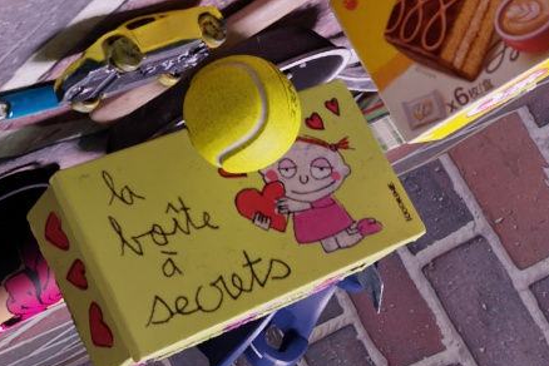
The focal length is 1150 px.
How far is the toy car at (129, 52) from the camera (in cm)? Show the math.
Opposite edges: (54, 85), (225, 24)
Physical size: about 9.0 cm
Size in pixels = sqrt((225 - 54)^2 + (85 - 24)^2) = 182 px
Distance from the camera = focal length * physical size / size in pixels = 1150 * 9.0 / 182 = 56.9 cm
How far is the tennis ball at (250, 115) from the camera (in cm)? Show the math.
Opposite edges: (182, 116), (302, 116)
Physical size: about 6.7 cm
Size in pixels = 302 - 182 = 120 px
Distance from the camera = focal length * physical size / size in pixels = 1150 * 6.7 / 120 = 64.2 cm
